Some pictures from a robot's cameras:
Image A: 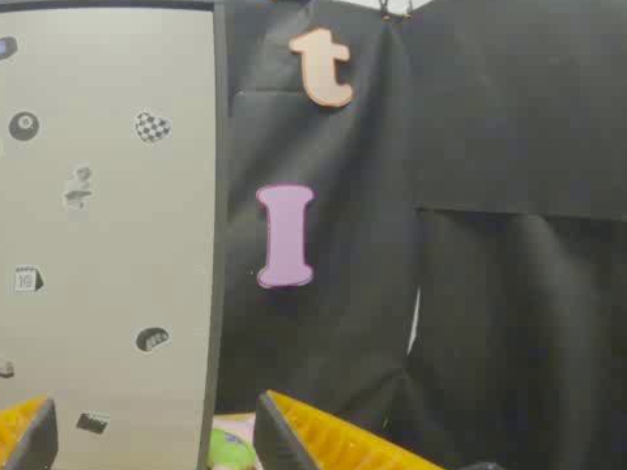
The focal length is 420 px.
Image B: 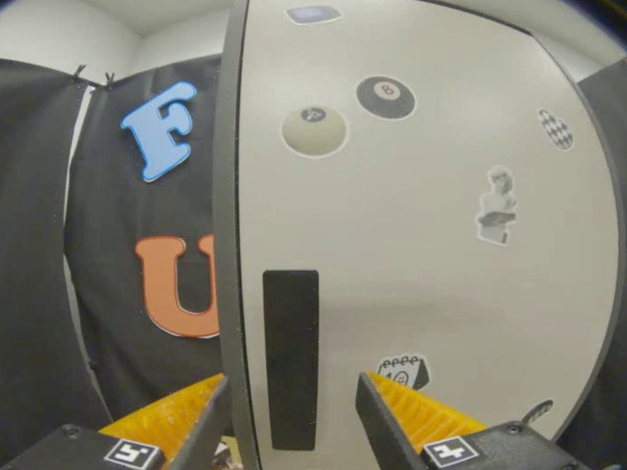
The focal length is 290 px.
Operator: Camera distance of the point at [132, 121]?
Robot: The camera is 0.797 m from the point at [132, 121].
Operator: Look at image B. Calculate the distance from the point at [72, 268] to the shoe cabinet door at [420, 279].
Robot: 1.015 m or so.
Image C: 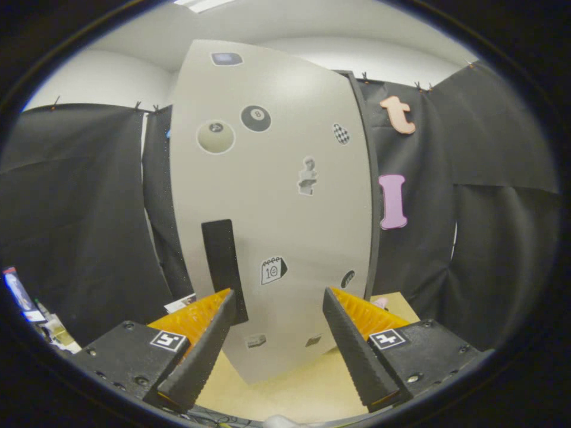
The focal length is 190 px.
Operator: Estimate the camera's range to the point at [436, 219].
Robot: I'd say 0.829 m.
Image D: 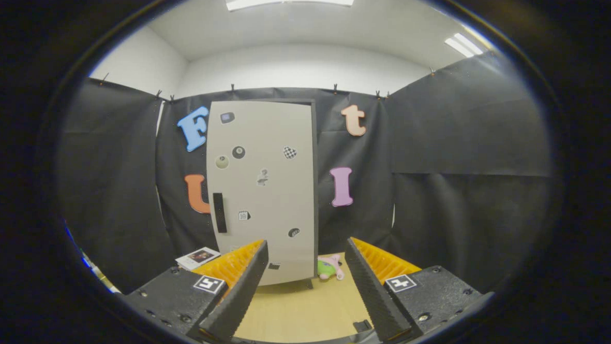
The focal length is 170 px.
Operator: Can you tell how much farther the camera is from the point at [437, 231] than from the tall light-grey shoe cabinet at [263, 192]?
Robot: Close to 0.208 m.
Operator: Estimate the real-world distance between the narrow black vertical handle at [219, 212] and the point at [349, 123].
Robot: Straight line: 1.085 m.
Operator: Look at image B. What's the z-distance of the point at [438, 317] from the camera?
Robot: That's 0.178 m.
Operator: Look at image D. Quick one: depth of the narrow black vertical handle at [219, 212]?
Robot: About 0.453 m.
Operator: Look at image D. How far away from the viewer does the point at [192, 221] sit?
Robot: The depth is 0.945 m.
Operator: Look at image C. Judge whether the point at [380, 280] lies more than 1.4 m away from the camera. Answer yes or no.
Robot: No
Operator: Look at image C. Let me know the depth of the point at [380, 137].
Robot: Maybe 0.840 m.
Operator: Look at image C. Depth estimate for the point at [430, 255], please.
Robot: The depth is 0.865 m.
